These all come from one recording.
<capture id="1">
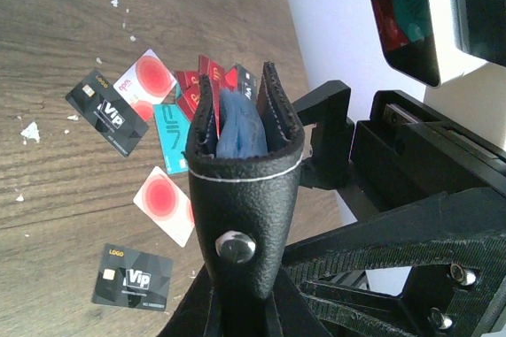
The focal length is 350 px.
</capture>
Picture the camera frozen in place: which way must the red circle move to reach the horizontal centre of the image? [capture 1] right
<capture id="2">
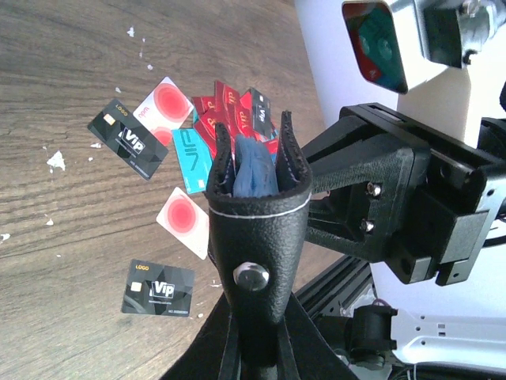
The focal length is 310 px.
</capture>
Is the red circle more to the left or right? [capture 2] left
